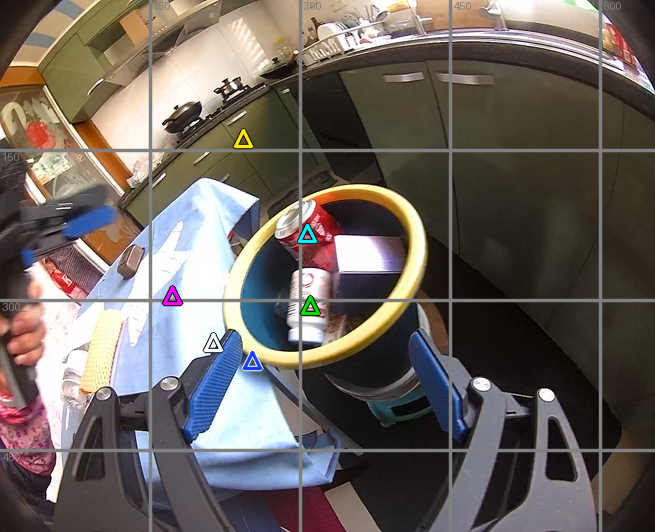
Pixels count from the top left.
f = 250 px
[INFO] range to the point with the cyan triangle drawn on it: 11.5 in
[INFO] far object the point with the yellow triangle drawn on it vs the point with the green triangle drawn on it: the point with the yellow triangle drawn on it
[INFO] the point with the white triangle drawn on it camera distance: 8.3 in
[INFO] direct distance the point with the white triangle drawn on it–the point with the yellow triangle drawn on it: 60.8 in
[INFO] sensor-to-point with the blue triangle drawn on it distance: 8.6 in
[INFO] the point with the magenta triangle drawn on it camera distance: 9.8 in
